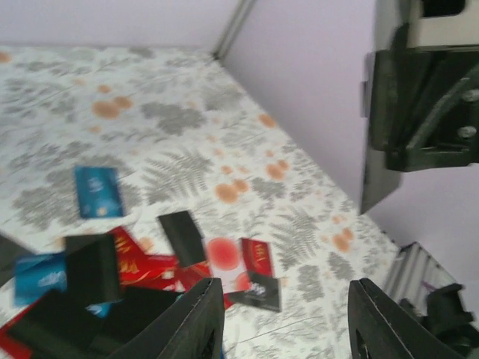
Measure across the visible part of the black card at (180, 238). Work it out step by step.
Real size ≈ 4.5 cm
Edges: (170, 243), (199, 230)
Apparent size = √((199 - 170)² + (243 - 230)²) = 32 px
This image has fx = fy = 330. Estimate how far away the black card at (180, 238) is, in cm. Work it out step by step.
Depth = focal length · real size / apparent size = 330 · 4.5 / 32 = 46.4 cm
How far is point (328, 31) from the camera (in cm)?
74.5
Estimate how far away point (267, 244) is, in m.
0.535
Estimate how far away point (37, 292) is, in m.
0.320
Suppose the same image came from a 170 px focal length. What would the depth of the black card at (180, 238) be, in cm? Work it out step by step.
Depth = focal length · real size / apparent size = 170 · 4.5 / 32 = 23.9 cm
